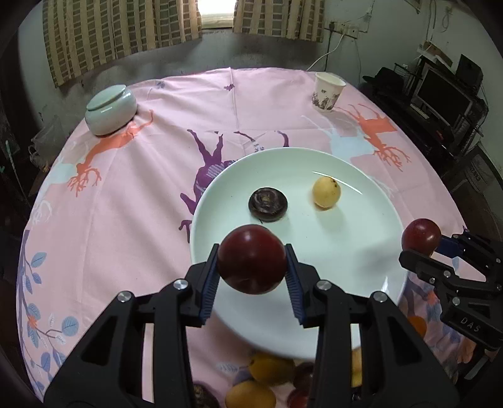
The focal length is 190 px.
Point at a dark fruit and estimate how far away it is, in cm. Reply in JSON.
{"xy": [252, 264], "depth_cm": 9.2}
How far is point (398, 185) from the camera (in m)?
0.270
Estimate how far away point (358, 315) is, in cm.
6.1
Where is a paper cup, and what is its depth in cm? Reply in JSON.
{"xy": [329, 85], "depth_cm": 33.4}
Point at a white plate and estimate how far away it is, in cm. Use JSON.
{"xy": [351, 241], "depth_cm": 21.2}
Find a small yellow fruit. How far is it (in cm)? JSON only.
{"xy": [325, 189], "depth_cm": 21.3}
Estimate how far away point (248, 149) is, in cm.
29.9
